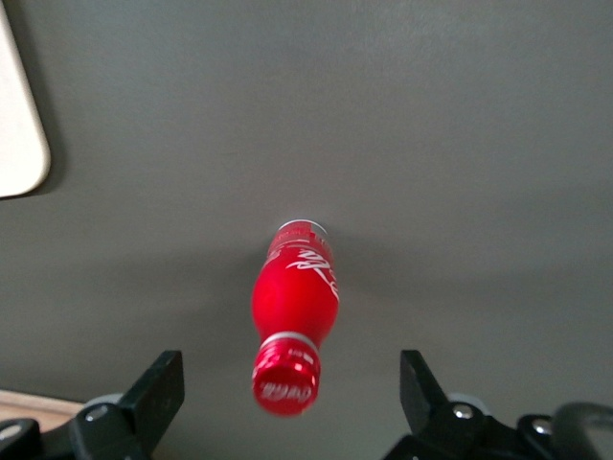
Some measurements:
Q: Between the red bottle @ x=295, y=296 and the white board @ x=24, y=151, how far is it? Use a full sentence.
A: The vector from the white board @ x=24, y=151 to the red bottle @ x=295, y=296 has a length of 264 millimetres.
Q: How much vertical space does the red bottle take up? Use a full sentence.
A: The red bottle stands 182 millimetres high.
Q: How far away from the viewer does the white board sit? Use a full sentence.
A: The white board appears at a camera distance of 289 millimetres.
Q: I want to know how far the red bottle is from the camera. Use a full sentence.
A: The red bottle appears at a camera distance of 174 millimetres.
